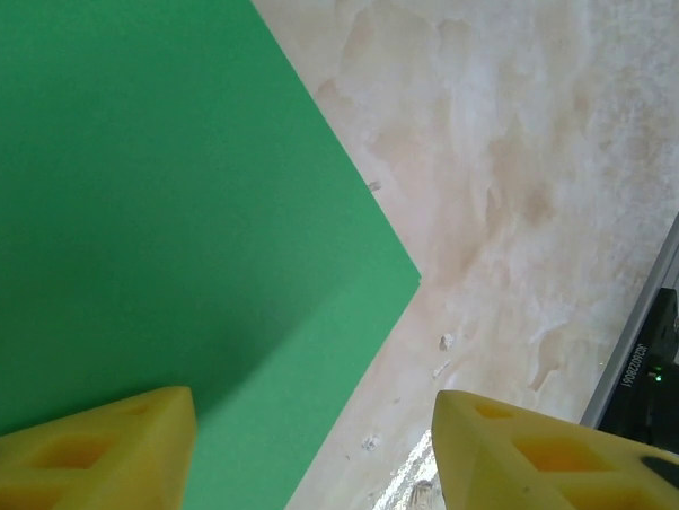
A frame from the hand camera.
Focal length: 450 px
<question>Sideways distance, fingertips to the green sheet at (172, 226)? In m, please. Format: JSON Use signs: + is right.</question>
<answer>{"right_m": -0.029}</answer>
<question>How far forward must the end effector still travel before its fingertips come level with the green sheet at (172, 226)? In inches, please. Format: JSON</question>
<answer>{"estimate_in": 0.5}</answer>
